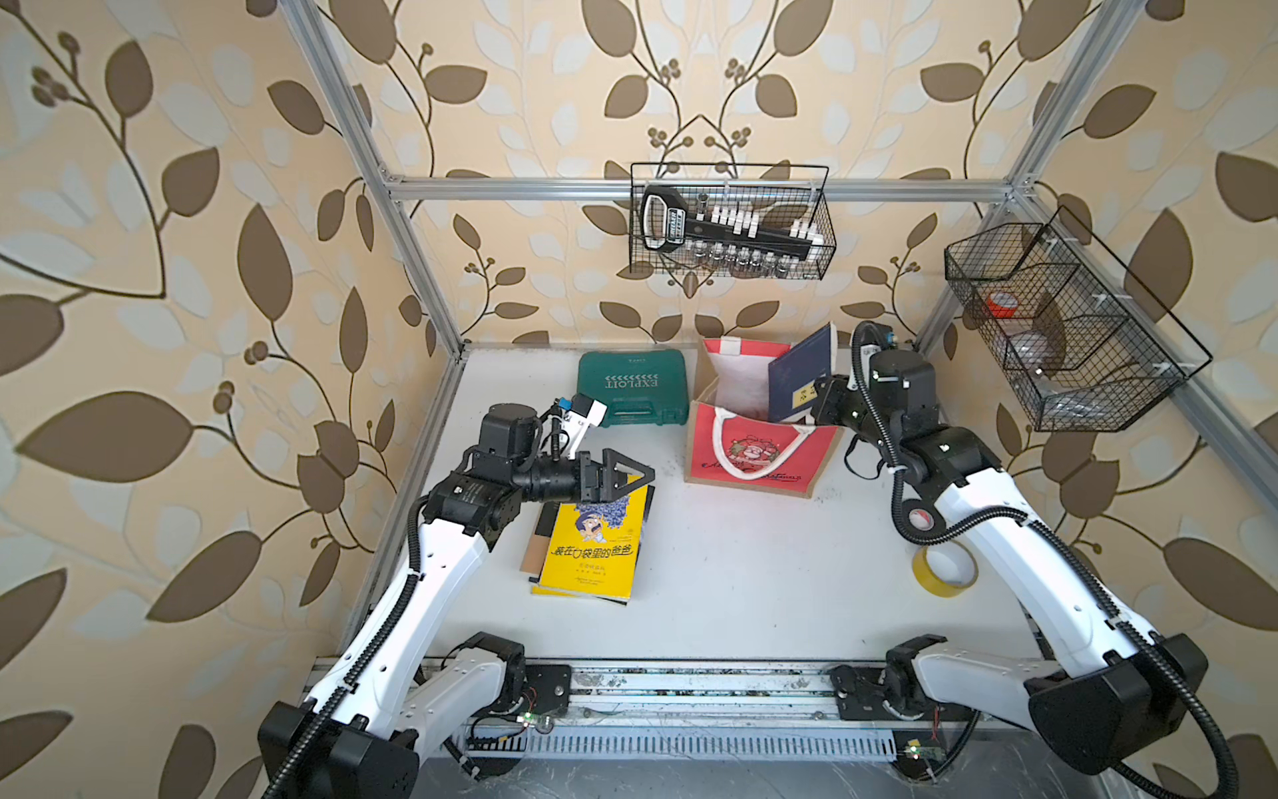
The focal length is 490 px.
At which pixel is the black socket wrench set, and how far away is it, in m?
(727, 233), 0.844 m
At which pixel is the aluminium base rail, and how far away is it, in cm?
(651, 709), 73.7 cm
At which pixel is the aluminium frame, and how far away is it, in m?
(399, 189), 0.924 m
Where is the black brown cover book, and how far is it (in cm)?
(532, 561), 79.2 cm
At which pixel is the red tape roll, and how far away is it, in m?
(1000, 303), 0.816 m
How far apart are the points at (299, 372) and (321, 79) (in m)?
0.47
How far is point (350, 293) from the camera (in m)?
0.86
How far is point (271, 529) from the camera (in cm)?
69.5
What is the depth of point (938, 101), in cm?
83.0
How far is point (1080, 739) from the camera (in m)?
0.41
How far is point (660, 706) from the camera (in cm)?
73.9
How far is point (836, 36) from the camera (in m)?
0.76
